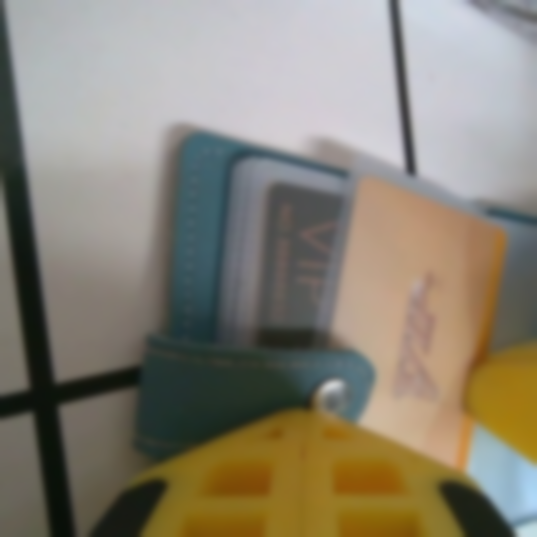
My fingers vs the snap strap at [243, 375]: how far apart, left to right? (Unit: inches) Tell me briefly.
Should be 0.4 in left.
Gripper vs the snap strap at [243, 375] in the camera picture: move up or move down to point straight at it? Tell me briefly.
Go up to aim at the snap strap at [243, 375].
